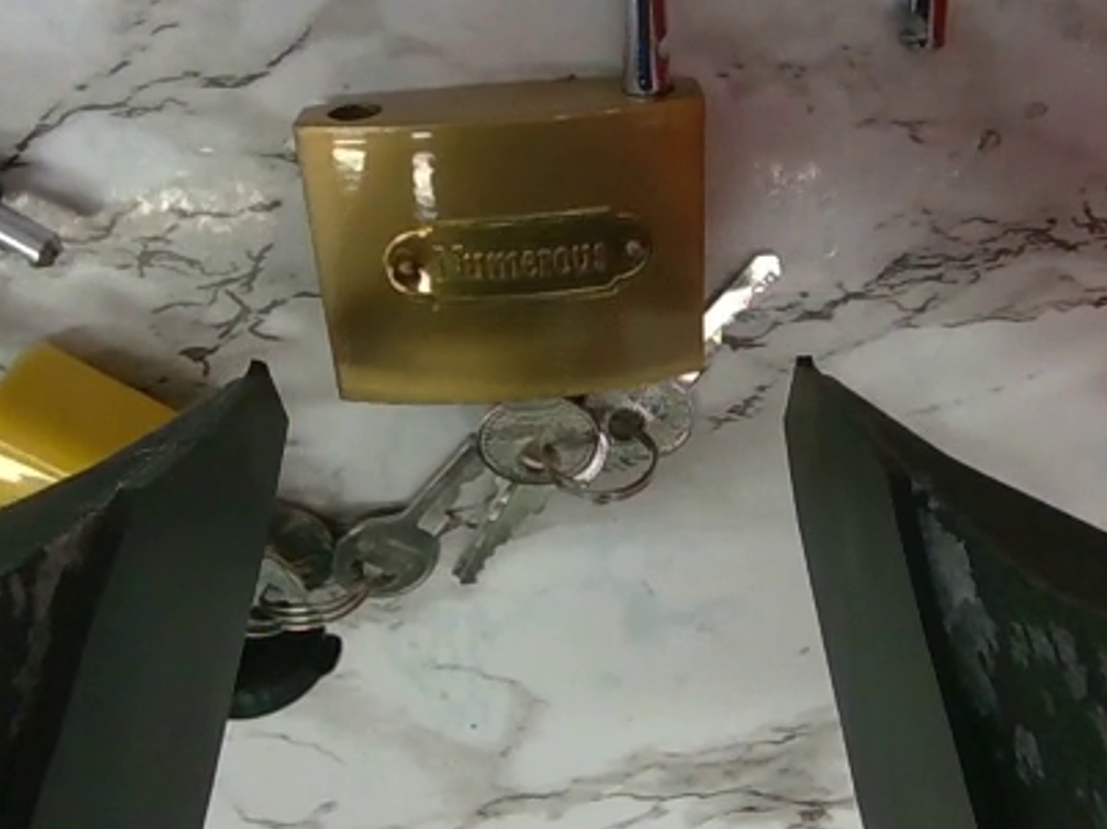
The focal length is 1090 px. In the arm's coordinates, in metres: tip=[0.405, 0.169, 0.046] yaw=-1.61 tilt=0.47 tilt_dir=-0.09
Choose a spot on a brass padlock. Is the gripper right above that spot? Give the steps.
Brass padlock: pixel (502, 227)
Where the gripper would land: (531, 356)
Offset right in the picture ≈ -0.004 m
Offset up in the picture ≈ 0.022 m
Picture right, in the arm's axes = (cos(yaw), sin(yaw)) = (cos(-1.61), sin(-1.61)) = (-0.039, -0.999)
Picture up, in the arm's axes = (-sin(yaw), cos(yaw)) = (0.999, -0.039)
Move = offset right × picture right + offset up × picture up = -0.004 × (-0.039, -0.999) + 0.022 × (0.999, -0.039) = (0.022, 0.003) m
New position = tip + move = (0.405, 0.169) + (0.022, 0.003) = (0.427, 0.172) m
Length of the move = √(0.022² + 0.003²) = 0.022 m
Lined up (within 0.02 m)? 0.022 ≥ 0.02, so no
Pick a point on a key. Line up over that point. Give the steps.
Key: pixel (386, 552)
Where the gripper would land: (531, 356)
Offset right in the picture ≈ -0.027 m
Offset up in the picture ≈ -0.047 m
Picture right, in the arm's axes = (cos(yaw), sin(yaw)) = (cos(-1.61), sin(-1.61)) = (-0.039, -0.999)
Picture up, in the arm's axes = (-sin(yaw), cos(yaw)) = (0.999, -0.039)
Move = offset right × picture right + offset up × picture up = -0.027 × (-0.039, -0.999) + (-0.047) × (0.999, -0.039) = (-0.046, 0.029) m
New position = tip + move = (0.405, 0.169) + (-0.046, 0.029) = (0.359, 0.198) m
Length of the move = √((-0.046)² + 0.029²) = 0.054 m
Lined up before the move (within 0.02 m)? 0.054 ≥ 0.02, so no
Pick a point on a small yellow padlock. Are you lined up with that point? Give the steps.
Small yellow padlock: pixel (56, 414)
Where the gripper would land: (531, 356)
Offset right in the picture ≈ -0.070 m
Offset up in the picture ≈ -0.005 m
Picture right, in the arm's axes = (cos(yaw), sin(yaw)) = (cos(-1.61), sin(-1.61)) = (-0.039, -0.999)
Picture up, in the arm's axes = (-sin(yaw), cos(yaw)) = (0.999, -0.039)
Move = offset right × picture right + offset up × picture up = -0.070 × (-0.039, -0.999) + (-0.005) × (0.999, -0.039) = (-0.002, 0.070) m
New position = tip + move = (0.405, 0.169) + (-0.002, 0.070) = (0.403, 0.239) m
Length of the move = √((-0.002)² + 0.070²) = 0.070 m
Lined up (within 0.02 m)? 0.070 ≥ 0.02, so no
